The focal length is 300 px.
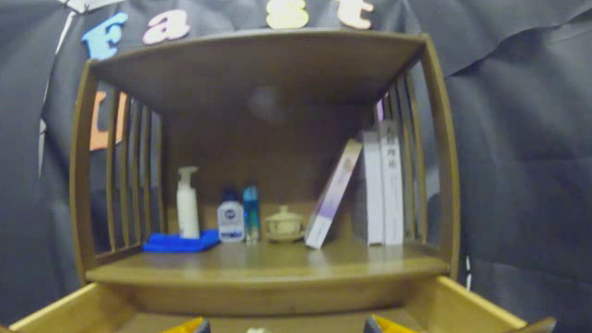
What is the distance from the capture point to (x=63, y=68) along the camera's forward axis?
1.118m

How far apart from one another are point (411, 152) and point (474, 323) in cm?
35.9

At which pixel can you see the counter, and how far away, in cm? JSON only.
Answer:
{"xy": [281, 264], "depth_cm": 44.3}

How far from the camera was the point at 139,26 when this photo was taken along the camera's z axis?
4.046 feet

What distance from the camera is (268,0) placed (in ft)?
4.324

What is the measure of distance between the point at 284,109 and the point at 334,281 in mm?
524

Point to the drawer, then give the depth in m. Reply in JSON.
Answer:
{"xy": [483, 312], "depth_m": 0.239}

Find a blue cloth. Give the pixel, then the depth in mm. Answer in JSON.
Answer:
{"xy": [179, 242], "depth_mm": 552}

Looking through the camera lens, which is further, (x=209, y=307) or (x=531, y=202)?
(x=531, y=202)

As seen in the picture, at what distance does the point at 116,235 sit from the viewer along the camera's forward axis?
19.16 inches

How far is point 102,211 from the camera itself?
1.005 metres

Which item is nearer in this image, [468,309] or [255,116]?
[468,309]

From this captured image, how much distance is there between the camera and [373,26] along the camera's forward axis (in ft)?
4.234

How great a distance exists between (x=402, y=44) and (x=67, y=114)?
55.40 inches

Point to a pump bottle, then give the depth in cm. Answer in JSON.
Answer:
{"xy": [188, 201], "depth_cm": 62.9}

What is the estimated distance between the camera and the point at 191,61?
45.0 cm

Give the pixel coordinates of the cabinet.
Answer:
(437,146)

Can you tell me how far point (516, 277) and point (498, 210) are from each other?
0.862 ft

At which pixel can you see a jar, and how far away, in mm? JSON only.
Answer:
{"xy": [283, 223], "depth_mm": 633}

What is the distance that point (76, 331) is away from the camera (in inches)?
9.93

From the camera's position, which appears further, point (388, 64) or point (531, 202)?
point (531, 202)

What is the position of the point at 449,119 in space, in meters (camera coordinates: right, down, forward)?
(0.226, -0.088, 0.393)

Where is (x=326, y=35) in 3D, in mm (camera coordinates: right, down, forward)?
(46, -227, 401)
